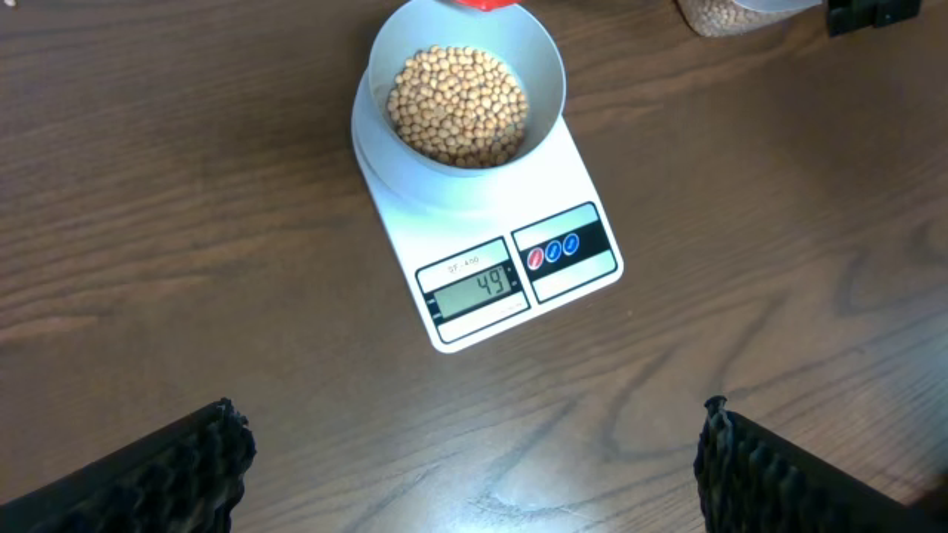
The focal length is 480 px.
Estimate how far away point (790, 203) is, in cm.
40.6
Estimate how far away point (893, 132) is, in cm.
43.4
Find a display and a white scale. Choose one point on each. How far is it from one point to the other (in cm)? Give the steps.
Display: at (485, 286), depth ≈ 33.8 cm
White scale: at (501, 237), depth ≈ 34.0 cm
Difference across the image ≈ 3.6 cm
Depth difference = 34.0 - 33.8 = 0.2 cm
Straight-line distance = √(difference across the image² + depth difference²) = √(3.6² + 0.2²) = 3.6 cm
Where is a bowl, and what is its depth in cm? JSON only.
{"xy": [501, 31], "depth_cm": 31.6}
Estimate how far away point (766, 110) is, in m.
0.416
